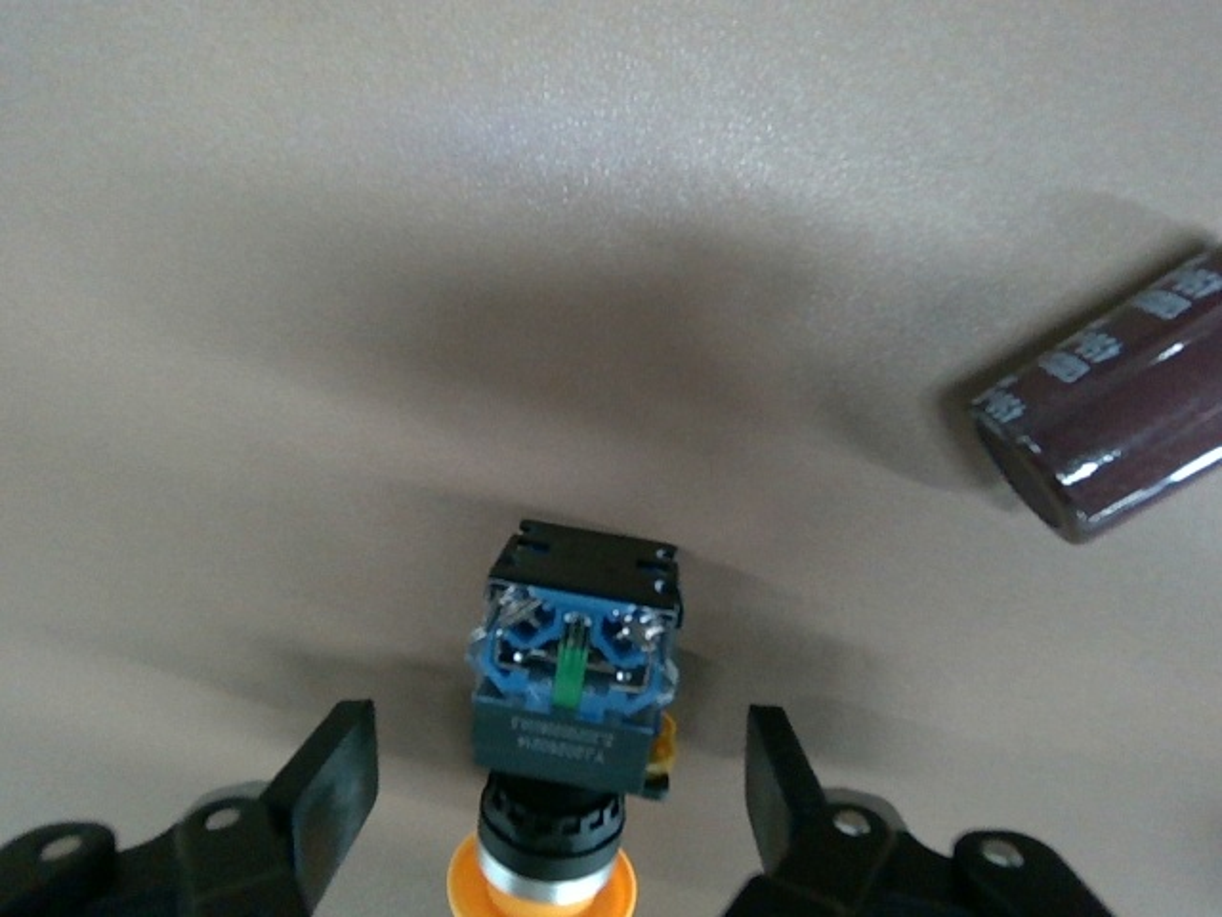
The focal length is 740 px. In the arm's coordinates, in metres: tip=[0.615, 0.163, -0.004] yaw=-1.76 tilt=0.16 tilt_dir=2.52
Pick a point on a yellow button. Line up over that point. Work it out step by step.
Yellow button: at (569, 711)
Where the gripper would land: (567, 730)
Error right in the picture ~ 0.005 m
Error up in the picture ~ 0.024 m
Picture right, in the arm's axes = (cos(yaw), sin(yaw)) = (cos(-1.76), sin(-1.76)) = (-0.188, -0.982)
Picture up, in the arm's axes = (-sin(yaw), cos(yaw)) = (0.982, -0.188)
Move = error right * picture right + error up * picture up = 0.005 * (-0.188, -0.982) + 0.024 * (0.982, -0.188) = (0.023, -0.009) m
Target = tip + move = (0.615, 0.163) + (0.023, -0.009) = (0.638, 0.154) m
Length of the move = sqrt(0.023**2 + (-0.009)**2) = 0.025 m
Lined up before the move (within 0.02 m)? 0.025 >= 0.02, so no
